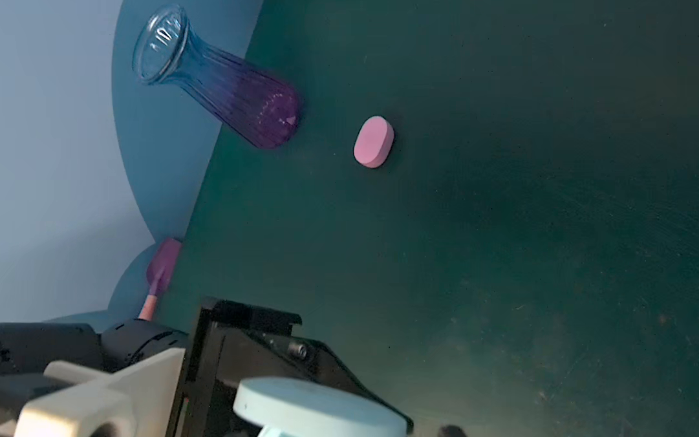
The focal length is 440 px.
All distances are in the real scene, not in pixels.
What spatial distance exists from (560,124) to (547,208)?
0.271 ft

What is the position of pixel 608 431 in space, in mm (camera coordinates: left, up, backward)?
(-214, -165, -377)

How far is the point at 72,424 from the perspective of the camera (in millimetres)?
122

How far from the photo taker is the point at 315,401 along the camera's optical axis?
0.14 meters

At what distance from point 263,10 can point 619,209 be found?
647 mm

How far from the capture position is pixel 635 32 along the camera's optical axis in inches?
17.16

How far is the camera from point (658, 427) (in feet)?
1.18

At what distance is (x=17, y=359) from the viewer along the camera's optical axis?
20.8 cm

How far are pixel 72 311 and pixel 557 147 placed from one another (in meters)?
0.73

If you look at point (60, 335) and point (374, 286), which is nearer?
point (60, 335)

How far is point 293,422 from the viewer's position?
134mm

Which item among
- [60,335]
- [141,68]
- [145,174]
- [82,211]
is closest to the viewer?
[60,335]

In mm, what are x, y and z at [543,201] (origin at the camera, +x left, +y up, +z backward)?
(-192, 17, -445)

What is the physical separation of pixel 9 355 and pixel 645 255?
0.46m

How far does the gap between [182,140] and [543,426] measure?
65.6cm

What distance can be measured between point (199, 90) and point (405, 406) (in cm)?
42.5

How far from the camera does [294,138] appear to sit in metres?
0.66

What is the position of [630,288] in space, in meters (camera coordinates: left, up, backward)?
(-0.242, -0.056, -0.391)

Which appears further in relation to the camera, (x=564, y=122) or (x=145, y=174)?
(x=145, y=174)

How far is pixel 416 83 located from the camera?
0.56 metres

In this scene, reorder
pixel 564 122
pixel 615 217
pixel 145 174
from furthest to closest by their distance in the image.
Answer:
1. pixel 145 174
2. pixel 564 122
3. pixel 615 217

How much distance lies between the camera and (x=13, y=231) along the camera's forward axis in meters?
0.59

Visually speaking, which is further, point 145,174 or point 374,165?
point 145,174
